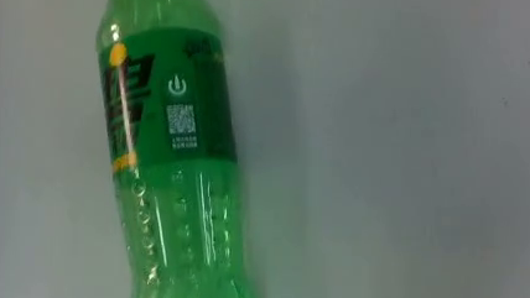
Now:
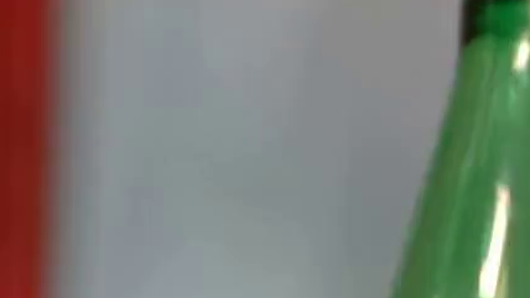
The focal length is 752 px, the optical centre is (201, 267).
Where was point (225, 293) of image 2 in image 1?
[48, 4]
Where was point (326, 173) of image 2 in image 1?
out of view
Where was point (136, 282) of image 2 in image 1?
out of view
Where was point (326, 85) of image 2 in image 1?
out of view
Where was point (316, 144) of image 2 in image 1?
out of view
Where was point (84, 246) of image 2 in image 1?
out of view
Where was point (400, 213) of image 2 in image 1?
out of view
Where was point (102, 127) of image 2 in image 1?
out of view
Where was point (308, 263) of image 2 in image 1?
out of view
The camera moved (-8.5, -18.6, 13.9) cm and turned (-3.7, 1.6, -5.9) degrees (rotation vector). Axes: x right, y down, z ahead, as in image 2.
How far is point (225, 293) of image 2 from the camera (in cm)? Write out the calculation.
Match in image 1: (48, 4)
Lens distortion: small
Corrected for the turn = (48, 4) rotated by (3.7, -1.6, 5.9) degrees = (53, -70)
Disparity in y = -70 - 293 = -363 px
Pixels from centre = -70 - 267 = -337 px
Depth = (focal length * move down - pixels from centre * move ahead) / disparity = (752 * (-18.6) - (-337) * 13.9) / (-363) = (-13987.2 - (-4684.3)) / (-363) = -9302.9 / (-363) = 25.6 cm
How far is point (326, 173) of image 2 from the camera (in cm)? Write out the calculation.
Match in image 1: out of view, so can't triangulate
Estimated depth: about 25.1 cm
